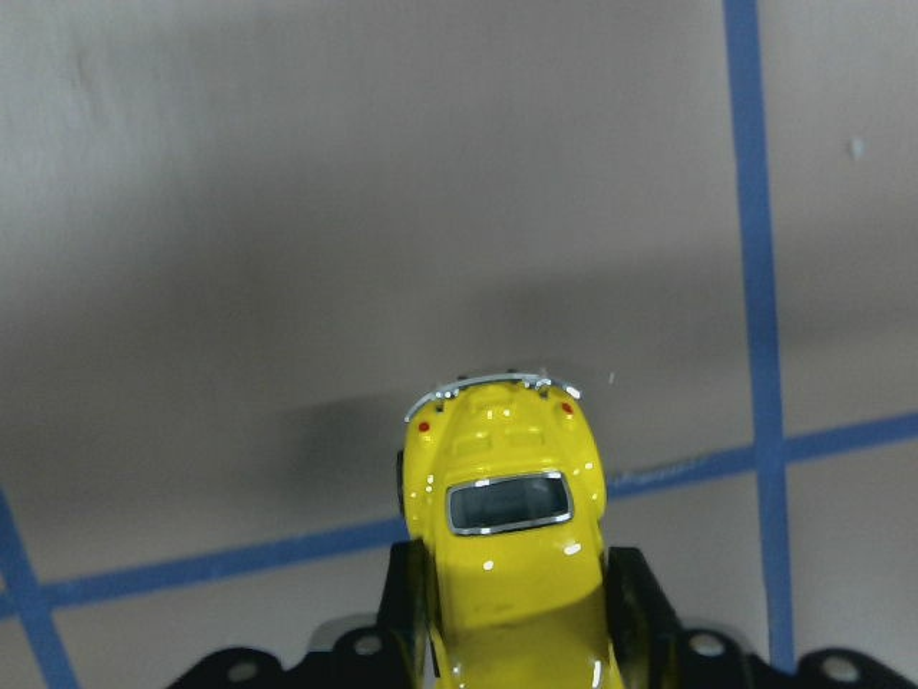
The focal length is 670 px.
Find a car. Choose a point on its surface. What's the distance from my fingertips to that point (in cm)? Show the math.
Where the fingertips would meet: pixel (514, 585), depth: about 16.0 cm
Car: pixel (502, 484), depth: about 14.0 cm
Forward = object depth - fingertip depth = 14.0 - 16.0 = -2.0 cm
Right of the fingertips: about -0.4 cm
Down from the fingertips: about -2.9 cm
Distance = sqrt(forward^2 + right^2 + down^2) = sqrt((-2.0)^2 + (-0.4)^2 + (-2.9)^2) = 3.5 cm
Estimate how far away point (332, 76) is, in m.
0.179
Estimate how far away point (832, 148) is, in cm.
19.7
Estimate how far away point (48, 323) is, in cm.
18.7
